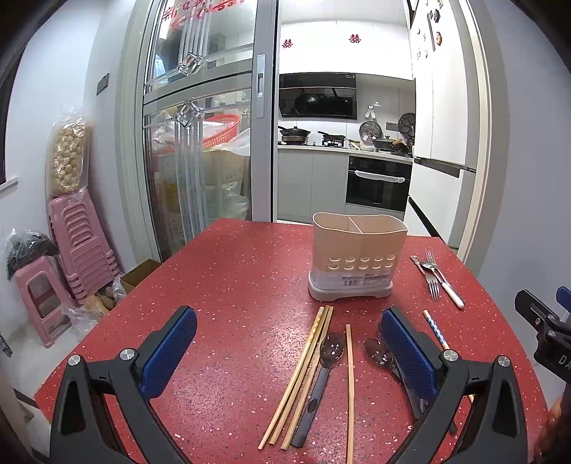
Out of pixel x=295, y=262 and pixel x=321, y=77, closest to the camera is pixel x=295, y=262.
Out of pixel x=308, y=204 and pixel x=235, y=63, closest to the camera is pixel x=235, y=63.
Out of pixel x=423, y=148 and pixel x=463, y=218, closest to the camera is pixel x=463, y=218.
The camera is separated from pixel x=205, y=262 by 472 mm.
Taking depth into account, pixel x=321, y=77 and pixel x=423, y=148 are 1436 mm apart.
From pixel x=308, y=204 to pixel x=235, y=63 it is 1688 mm.
